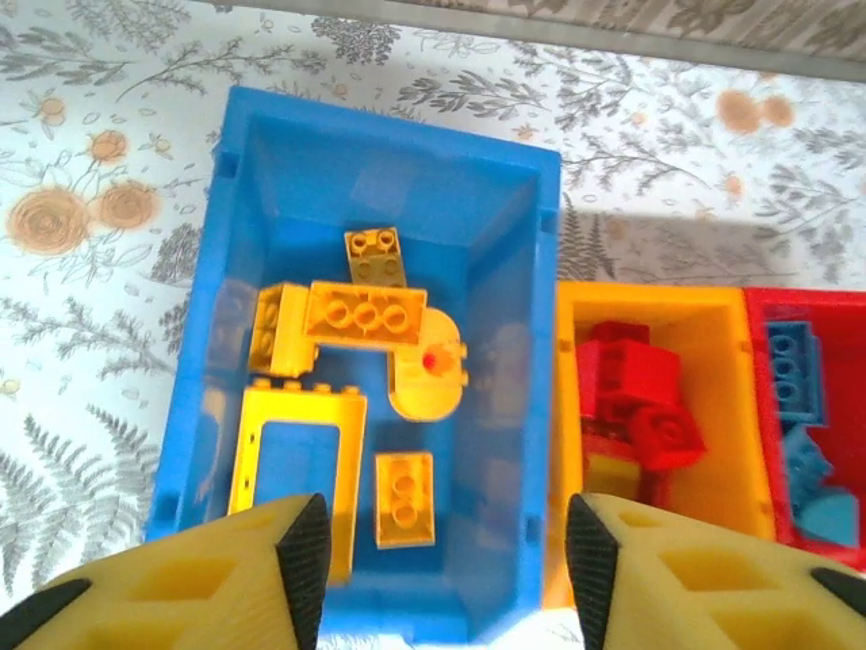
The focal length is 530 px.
- In three-dimensional space, how far apart are the yellow-orange container at <698, 324> and the blue container at <307, 172>?
- Roughly 24.3 cm
- The yellow lego at <403, 474>, length end to end?
- Roughly 4.9 cm
- What does the yellow-orange lego at <347, 314> measure lengthwise?
- Roughly 6.3 cm
- How far back from the lens is the yellow-orange container at <698, 324>?
- Roughly 31.9 cm
- How wide do my fingers need to spread to hold the yellow lego at <403, 474>?
- Roughly 3.1 cm
